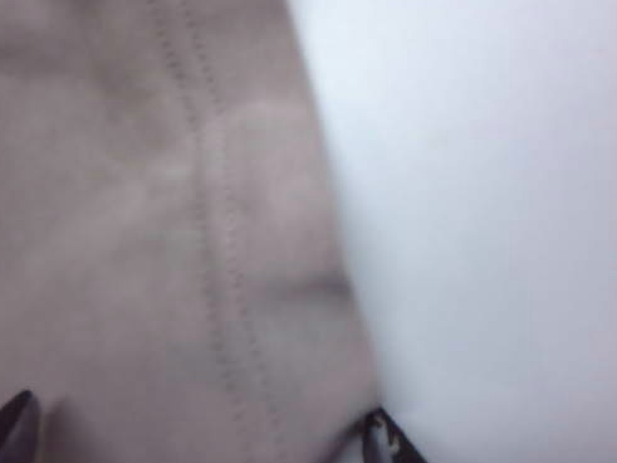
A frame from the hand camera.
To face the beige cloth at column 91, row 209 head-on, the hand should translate 26 millimetres left and 15 millimetres up.
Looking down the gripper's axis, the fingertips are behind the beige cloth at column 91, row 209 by 38 millimetres.
